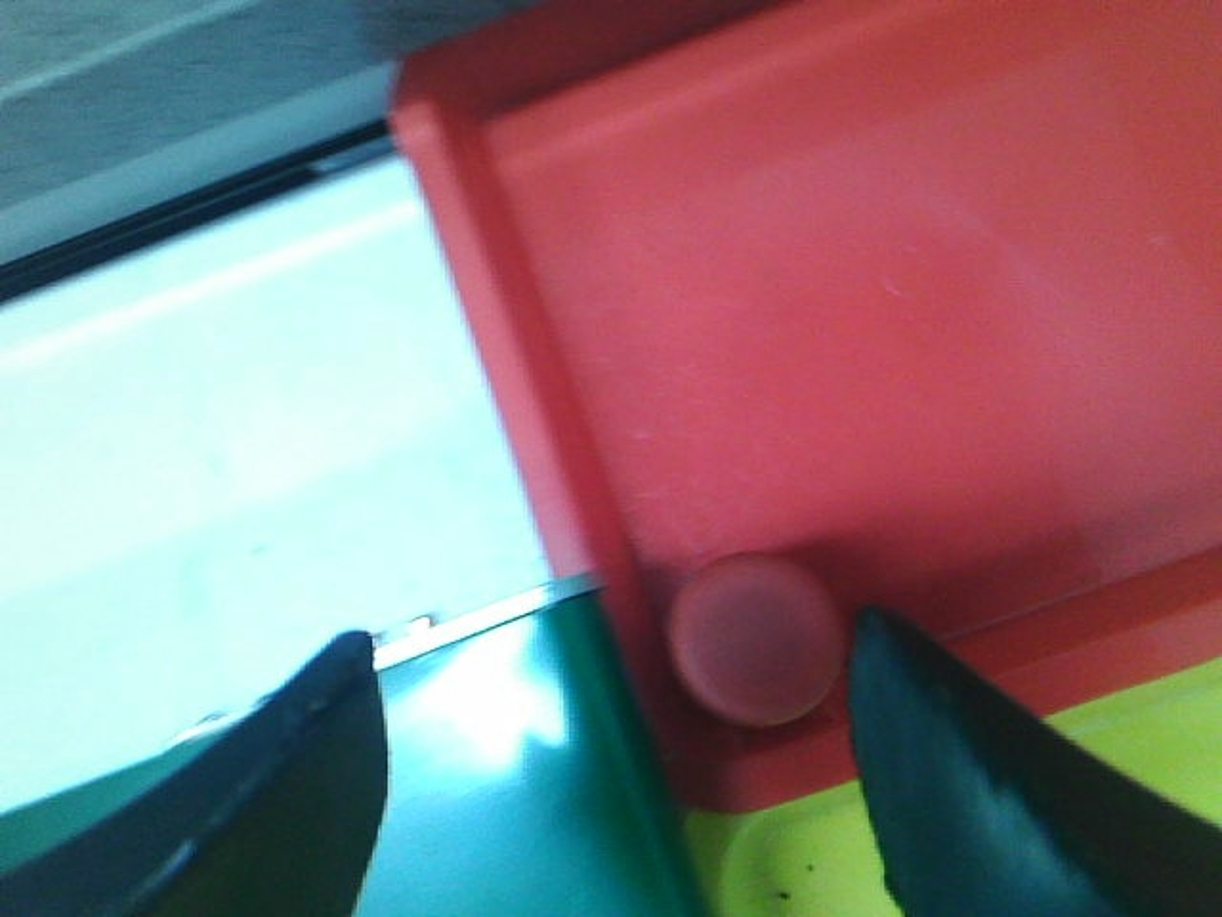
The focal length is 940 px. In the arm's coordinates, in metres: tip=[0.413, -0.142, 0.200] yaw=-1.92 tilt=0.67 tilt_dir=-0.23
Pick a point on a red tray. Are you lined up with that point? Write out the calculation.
Red tray: pixel (842, 287)
Where the gripper would land if it went straight down: (678, 713)
Gap right in the picture ≈ 0.058 m
Gap up in the picture ≈ 0.130 m
Picture right, in the arm's axes = (cos(yaw), sin(yaw)) = (cos(-1.92), sin(-1.92)) = (-0.342, -0.940)
Picture up, in the arm's axes = (-sin(yaw), cos(yaw)) = (0.940, -0.342)
Move = gap right * picture right + gap up * picture up = 0.058 * (-0.342, -0.940) + 0.130 * (0.940, -0.342) = (0.102, -0.099) m
Target = tip + move = (0.413, -0.142) + (0.102, -0.099) = (0.515, -0.241) m
Distance to move = sqrt(0.102^2 + (-0.099)^2) = 0.142 m
Lined up (within 0.02 m)? 0.142 >= 0.02, so no
